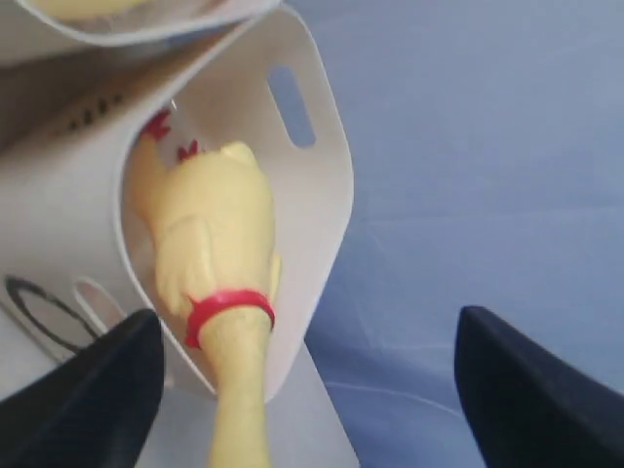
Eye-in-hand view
The rubber chicken near (x=205, y=209) sits 163 millimetres from the gripper's fingertips.
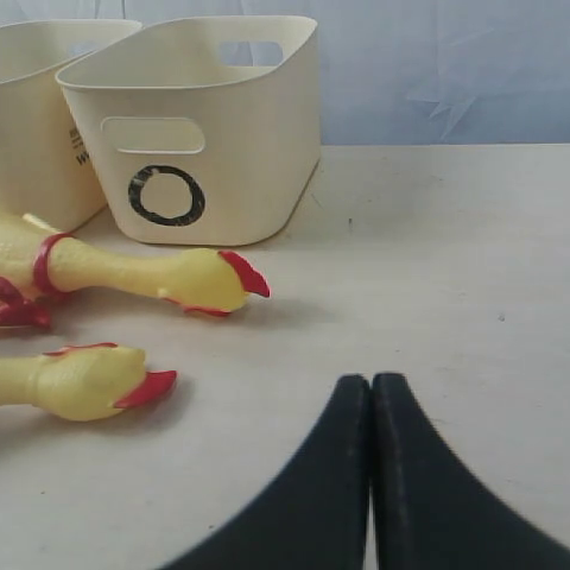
The rubber chicken near (x=92, y=382) sits 277 millimetres from the gripper's fingertips.
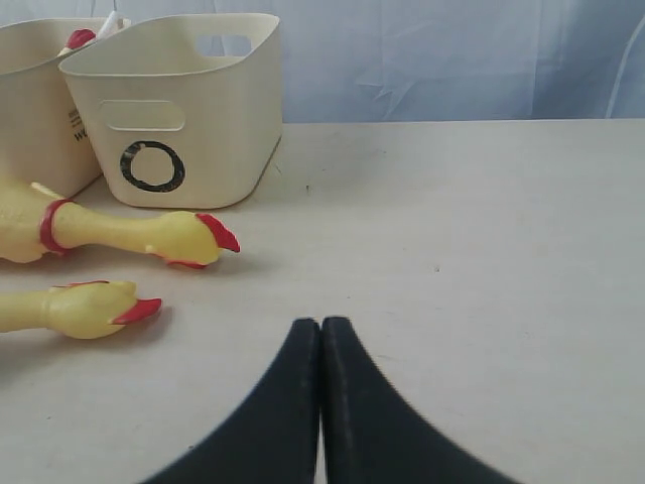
The rubber chicken near (x=95, y=310) sits 275 millimetres from the gripper's fingertips.
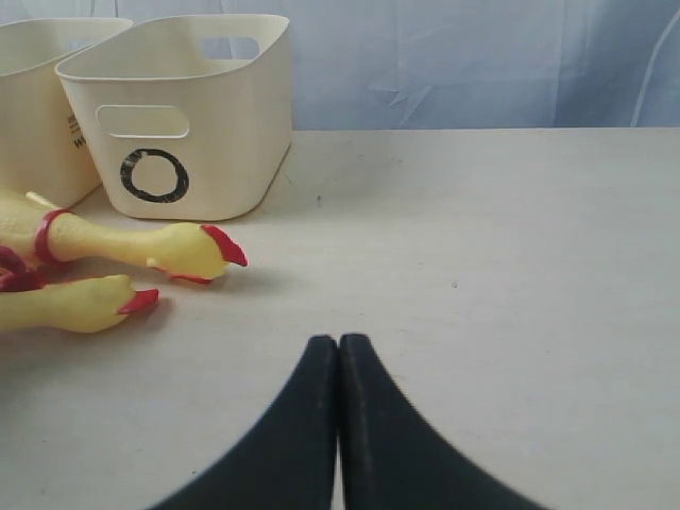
The yellow rubber chicken near (x=40, y=234) sits 375 millimetres from the gripper's fingertips.
